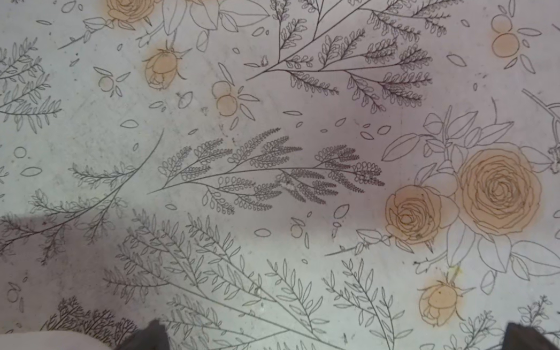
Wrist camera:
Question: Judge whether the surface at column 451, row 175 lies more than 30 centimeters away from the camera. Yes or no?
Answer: No

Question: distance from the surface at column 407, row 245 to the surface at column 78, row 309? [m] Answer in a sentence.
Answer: The surface at column 407, row 245 and the surface at column 78, row 309 sit about 0.166 meters from each other.

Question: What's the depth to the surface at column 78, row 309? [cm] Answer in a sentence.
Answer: Seen from the camera, the surface at column 78, row 309 lies at a depth of 20.0 centimeters.

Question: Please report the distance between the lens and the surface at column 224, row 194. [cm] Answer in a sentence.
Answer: In camera coordinates, the surface at column 224, row 194 has a depth of 18.7 centimeters.

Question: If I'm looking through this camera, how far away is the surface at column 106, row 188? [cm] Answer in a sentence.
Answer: From the lens, the surface at column 106, row 188 is about 19.7 centimeters away.

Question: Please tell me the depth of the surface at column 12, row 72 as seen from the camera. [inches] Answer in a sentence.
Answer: Along the camera's viewing axis, the surface at column 12, row 72 is 8.1 inches out.

